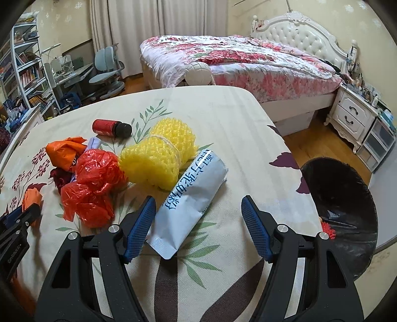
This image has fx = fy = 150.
depth reading for the spot at (200, 282): 9 centimeters
nearest pick (the spot at (303, 213), the spot at (156, 117)): the spot at (303, 213)
proximity winner the spot at (144, 71) vs the spot at (226, 81): the spot at (226, 81)
the spot at (147, 55) depth (from camera): 92 centimeters
distance from camera to the spot at (267, 241): 7 centimeters
